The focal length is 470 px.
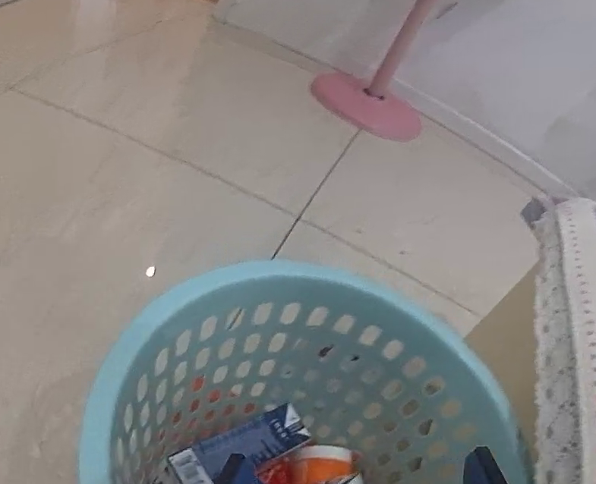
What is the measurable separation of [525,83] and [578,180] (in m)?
0.43

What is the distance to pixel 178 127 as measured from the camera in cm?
101.5

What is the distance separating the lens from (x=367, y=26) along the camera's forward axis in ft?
5.00

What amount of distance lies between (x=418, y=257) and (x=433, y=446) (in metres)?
0.67

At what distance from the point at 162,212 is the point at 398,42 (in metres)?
0.92

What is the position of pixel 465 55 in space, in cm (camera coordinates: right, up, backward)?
(54.5, 67.4, -146.9)

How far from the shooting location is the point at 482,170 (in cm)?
146.4

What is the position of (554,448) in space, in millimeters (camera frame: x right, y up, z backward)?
(154, -119, -230)

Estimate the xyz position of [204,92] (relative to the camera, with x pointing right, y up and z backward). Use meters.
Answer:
(-0.250, 0.401, -1.180)

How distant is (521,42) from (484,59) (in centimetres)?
14.4

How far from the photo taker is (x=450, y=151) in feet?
4.81

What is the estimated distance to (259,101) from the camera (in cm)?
123.2

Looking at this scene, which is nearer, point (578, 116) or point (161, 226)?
point (161, 226)

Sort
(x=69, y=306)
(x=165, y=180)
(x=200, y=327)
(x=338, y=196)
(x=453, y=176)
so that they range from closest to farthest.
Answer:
(x=200, y=327) → (x=69, y=306) → (x=165, y=180) → (x=338, y=196) → (x=453, y=176)

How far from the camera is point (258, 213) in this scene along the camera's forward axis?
883 mm

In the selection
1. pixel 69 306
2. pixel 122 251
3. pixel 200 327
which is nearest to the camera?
pixel 200 327

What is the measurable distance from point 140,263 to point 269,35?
4.133 ft

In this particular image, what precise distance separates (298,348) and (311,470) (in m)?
0.10

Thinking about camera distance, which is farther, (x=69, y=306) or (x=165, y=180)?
(x=165, y=180)

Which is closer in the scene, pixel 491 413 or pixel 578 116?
pixel 491 413

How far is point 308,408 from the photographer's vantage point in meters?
0.38

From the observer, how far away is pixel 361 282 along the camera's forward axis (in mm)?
327

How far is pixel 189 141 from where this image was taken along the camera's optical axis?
987mm
